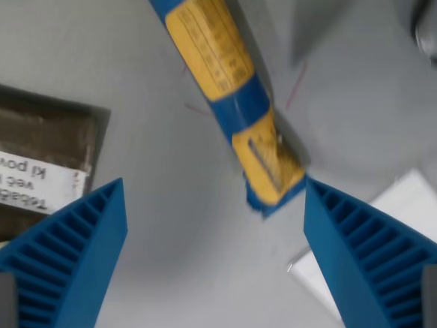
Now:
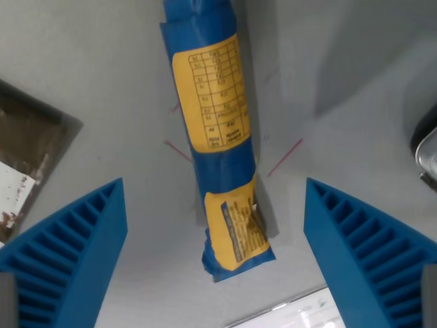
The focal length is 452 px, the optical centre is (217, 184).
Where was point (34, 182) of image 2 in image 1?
[85, 174]
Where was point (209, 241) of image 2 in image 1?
[248, 182]
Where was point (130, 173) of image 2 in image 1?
[162, 141]
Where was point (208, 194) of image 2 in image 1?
[233, 136]
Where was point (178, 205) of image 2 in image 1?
[212, 160]
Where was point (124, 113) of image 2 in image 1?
[141, 90]
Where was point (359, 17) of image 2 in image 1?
out of view
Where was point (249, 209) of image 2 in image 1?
[273, 139]
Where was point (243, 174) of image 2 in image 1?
[258, 107]
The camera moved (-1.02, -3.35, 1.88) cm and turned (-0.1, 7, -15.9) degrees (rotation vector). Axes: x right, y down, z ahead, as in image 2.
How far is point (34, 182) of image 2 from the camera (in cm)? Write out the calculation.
Match in image 1: (85, 174)
Lens distortion: small
Without the rotation = (85, 174) rotated by (0.1, -7, 15.9) degrees = (32, 128)
Parallax in y = 128 - 182 = -54 px
Pixels from centre = 128 - 184 = -56 px
Depth = (focal length × move down - pixels from centre × move ahead) / parallax = (452 × (-3.35) - (-56) × 1.88) / (-54) = (-1514.2 - (-105.28)) / (-54) = -1408.92 / (-54) = 26.1 cm
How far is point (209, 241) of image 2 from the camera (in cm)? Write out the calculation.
Match in image 1: (248, 182)
Lens distortion: small
Without the rotation = (248, 182) rotated by (0.1, -7, 15.9) degrees = (193, 182)
Parallax in y = 182 - 241 = -59 px
Pixels from centre = 182 - 184 = -2 px
Depth = (focal length × move down - pixels from centre × move ahead) / parallax = (452 × (-3.35) - (-2) × 1.88) / (-59) = (-1514.2 - (-3.76)) / (-59) = -1510.44 / (-59) = 25.6 cm
